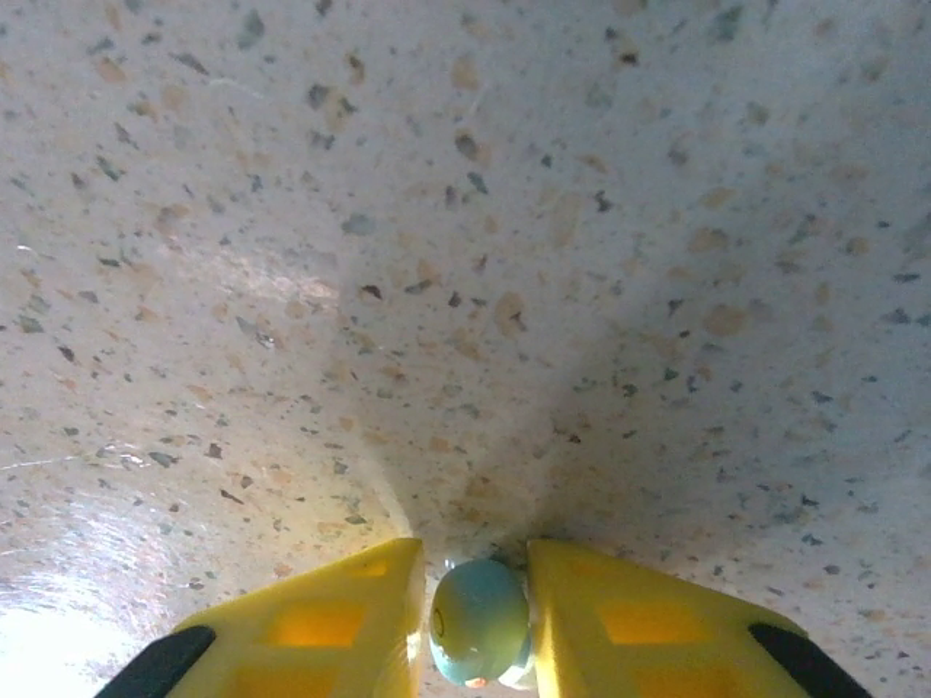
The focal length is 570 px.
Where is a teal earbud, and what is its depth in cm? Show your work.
Pixel: (479, 623)
Opposite edges: (429, 622), (530, 622)
Size in pixels = 530 - 429 = 101 px
Real size ≈ 1.5 cm
Distance = focal length × real size / size in pixels = 570 × 1.5 / 101 = 8.5 cm
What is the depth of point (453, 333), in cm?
6.9
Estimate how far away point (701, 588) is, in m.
0.071
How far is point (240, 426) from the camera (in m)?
0.083
